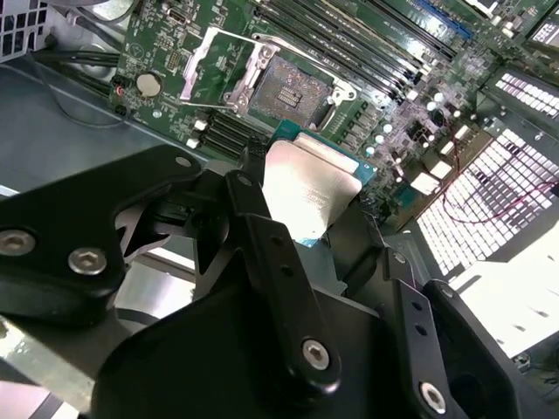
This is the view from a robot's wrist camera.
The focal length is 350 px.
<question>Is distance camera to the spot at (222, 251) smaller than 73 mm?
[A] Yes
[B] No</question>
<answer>B</answer>
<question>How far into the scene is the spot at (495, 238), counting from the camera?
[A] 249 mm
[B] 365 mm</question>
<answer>A</answer>
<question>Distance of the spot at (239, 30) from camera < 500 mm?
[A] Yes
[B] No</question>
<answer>A</answer>
